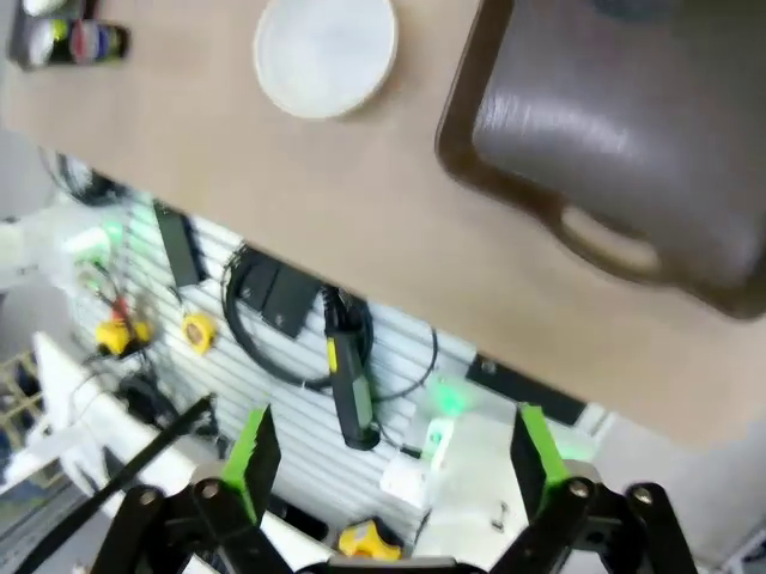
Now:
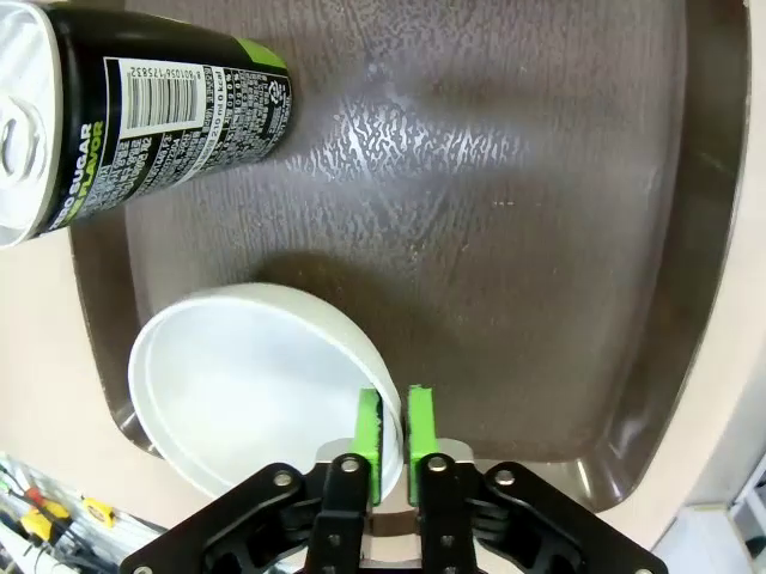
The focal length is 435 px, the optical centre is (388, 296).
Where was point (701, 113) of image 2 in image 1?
out of view
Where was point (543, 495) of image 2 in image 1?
on the gripper
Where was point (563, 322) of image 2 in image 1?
[748, 174]
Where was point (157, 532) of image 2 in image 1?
[252, 367]
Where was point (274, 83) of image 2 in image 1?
out of view
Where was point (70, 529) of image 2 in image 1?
[144, 351]
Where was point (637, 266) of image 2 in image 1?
out of view
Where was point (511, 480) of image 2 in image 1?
on the gripper
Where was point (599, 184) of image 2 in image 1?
out of view
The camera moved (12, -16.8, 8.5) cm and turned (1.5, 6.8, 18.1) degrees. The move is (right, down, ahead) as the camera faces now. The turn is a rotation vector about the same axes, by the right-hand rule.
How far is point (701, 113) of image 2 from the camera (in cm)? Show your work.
Match in image 1: out of view, so can't triangulate
Estimated depth ≈ 13.1 cm
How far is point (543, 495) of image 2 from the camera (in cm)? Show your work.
Match in image 1: it moves with the camera, so can't triangulate
Estimated depth ≈ 8.9 cm
